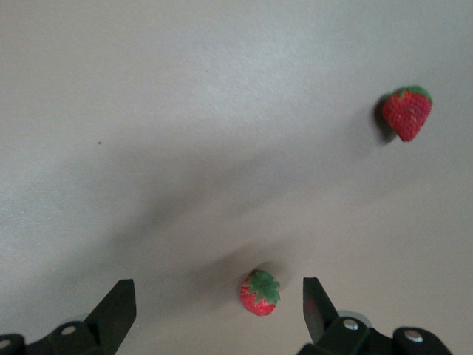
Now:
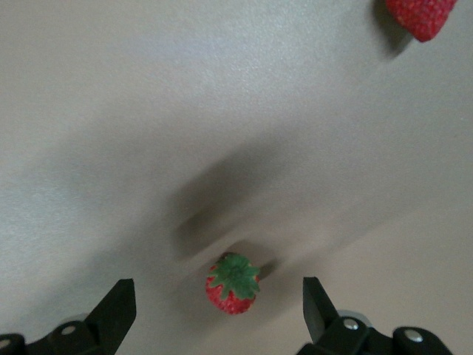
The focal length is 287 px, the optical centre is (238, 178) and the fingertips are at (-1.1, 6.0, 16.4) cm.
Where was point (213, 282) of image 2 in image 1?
[249, 290]
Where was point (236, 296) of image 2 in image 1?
[265, 302]
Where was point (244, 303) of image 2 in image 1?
[270, 308]
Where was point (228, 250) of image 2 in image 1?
[256, 267]
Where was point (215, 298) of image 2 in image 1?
[249, 302]
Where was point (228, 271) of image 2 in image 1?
[259, 283]
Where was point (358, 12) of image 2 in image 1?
[364, 114]
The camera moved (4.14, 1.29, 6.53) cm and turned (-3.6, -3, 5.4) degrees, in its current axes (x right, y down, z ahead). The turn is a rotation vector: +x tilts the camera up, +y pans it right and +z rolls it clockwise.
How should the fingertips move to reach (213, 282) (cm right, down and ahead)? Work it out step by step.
In image 1: (249, 290)
Lens distortion: small
Without the rotation = (249, 290) rotated by (3.6, 3, -5.4) degrees = (273, 268)
Shift in x = 273 − 213 = 60 px
Pixels from centre = 273 − 238 = 35 px
Depth = (focal length × move right − pixels from centre × move ahead) / shift = (287 × 4.14 − 35 × 6.53) / 60 = (1188.18 − 228.55) / 60 = 959.63 / 60 = 16.0 cm
Right of the camera = (x − centre x) × depth / focal length = (213 − 238) × 16.0 / 287 = -1.4 cm
Down from the camera = (y − centre y) × depth / focal length = (282 − 178) × 16.0 / 287 = 5.8 cm
Offset = (right, down, depth) − fingertips = (-1.4, 5.8, 16.0) − (-1.1, 6.0, 16.4) = (-0.3, -0.2, -0.4) cm
If I closed now, would that point be between the fingertips? yes
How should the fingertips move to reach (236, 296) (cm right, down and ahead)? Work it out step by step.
In image 1: (265, 302)
Lens distortion: small
Without the rotation = (265, 302) rotated by (3.6, 3, -5.4) degrees = (290, 278)
Shift in x = 290 − 236 = 54 px
Pixels from centre = 290 − 238 = 52 px
Depth = (focal length × move right − pixels from centre × move ahead) / shift = (287 × 4.14 − 52 × 6.53) / 54 = (1188.18 − 339.56) / 54 = 848.62 / 54 = 15.7 cm
Right of the camera = (x − centre x) × depth / focal length = (236 − 238) × 15.7 / 287 = -0.1 cm
Down from the camera = (y − centre y) × depth / focal length = (296 − 178) × 15.7 / 287 = 6.5 cm
Offset = (right, down, depth) − fingertips = (-0.1, 6.5, 15.7) − (-1.1, 6.0, 16.4) = (1.0, 0.5, -0.7) cm
If I closed now, would that point be between the fingertips? yes
